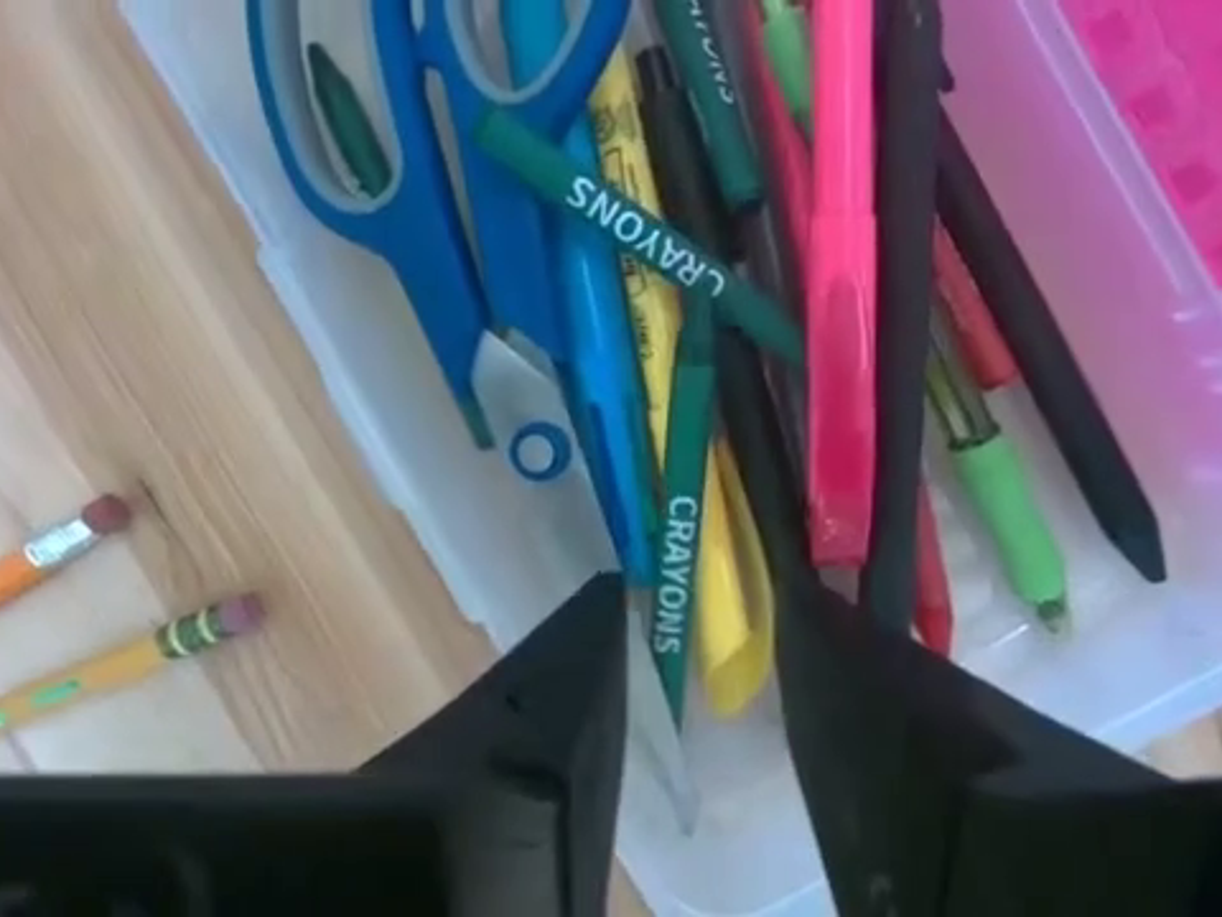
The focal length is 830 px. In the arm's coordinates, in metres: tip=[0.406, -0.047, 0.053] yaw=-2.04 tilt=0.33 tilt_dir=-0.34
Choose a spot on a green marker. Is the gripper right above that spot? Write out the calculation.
Green marker: pixel (986, 457)
Going straight down, the gripper lands at: (688, 555)
Offset right in the image ≈ 0.057 m
Offset up in the image ≈ 0.019 m
Image right, in the arm's axes = (cos(yaw), sin(yaw)) = (cos(-2.04), sin(-2.04)) = (-0.452, -0.892)
Image up, in the arm's axes = (-sin(yaw), cos(yaw)) = (0.892, -0.452)
Move = offset right · image right + offset up · image up = 0.057 · (-0.452, -0.892) + 0.019 · (0.892, -0.452) = (-0.009, -0.059) m
Goal = tip + move = (0.406, -0.047) + (-0.009, -0.059) = (0.397, -0.106) m
Distance to move = √((-0.009)² + (-0.059)²) = 0.060 m
Lined up (within 0.02 m)? 0.060 ≥ 0.02, so no
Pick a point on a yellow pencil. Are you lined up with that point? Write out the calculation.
Yellow pencil: pixel (227, 620)
Going straight down, the gripper lands at: (688, 555)
Offset right in the image ≈ -0.098 m
Offset up in the image ≈ -0.017 m
Image right, in the arm's axes = (cos(yaw), sin(yaw)) = (cos(-2.04), sin(-2.04)) = (-0.452, -0.892)
Image up, in the arm's axes = (-sin(yaw), cos(yaw)) = (0.892, -0.452)
Move = offset right · image right + offset up · image up = -0.098 · (-0.452, -0.892) + (-0.017) · (0.892, -0.452) = (0.029, 0.095) m
Goal = tip + move = (0.406, -0.047) + (0.029, 0.095) = (0.435, 0.048) m
Distance to move = √(0.029² + 0.095²) = 0.099 m
Lined up (within 0.02 m)? 0.099 ≥ 0.02, so no
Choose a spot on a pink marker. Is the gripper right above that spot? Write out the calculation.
Pink marker: pixel (843, 551)
Going straight down, the gripper lands at: (688, 555)
Offset right in the image ≈ 0.029 m
Offset up in the image ≈ 0.001 m
Image right, in the arm's axes = (cos(yaw), sin(yaw)) = (cos(-2.04), sin(-2.04)) = (-0.452, -0.892)
Image up, in the arm's axes = (-sin(yaw), cos(yaw)) = (0.892, -0.452)
Move = offset right · image right + offset up · image up = 0.029 · (-0.452, -0.892) + 0.001 · (0.892, -0.452) = (-0.012, -0.026) m
Goal = tip + move = (0.406, -0.047) + (-0.012, -0.026) = (0.394, -0.073) m
Distance to move = √((-0.012)² + (-0.026)²) = 0.029 m
Lined up (within 0.02 m)? 0.029 ≥ 0.02, so no
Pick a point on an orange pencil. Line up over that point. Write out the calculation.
Orange pencil: pixel (52, 548)
Going straight down, the gripper lands at: (688, 555)
Offset right in the image ≈ -0.136 m
Offset up in the image ≈ -0.002 m
Image right, in the arm's axes = (cos(yaw), sin(yaw)) = (cos(-2.04), sin(-2.04)) = (-0.452, -0.892)
Image up, in the arm's axes = (-sin(yaw), cos(yaw)) = (0.892, -0.452)
Move = offset right · image right + offset up · image up = -0.136 · (-0.452, -0.892) + (-0.002) · (0.892, -0.452) = (0.060, 0.122) m
Goal = tip + move = (0.406, -0.047) + (0.060, 0.122) = (0.466, 0.075) m
Distance to move = √(0.060² + 0.122²) = 0.136 m
Lined up before the move (within 0.02 m)? 0.136 ≥ 0.02, so no
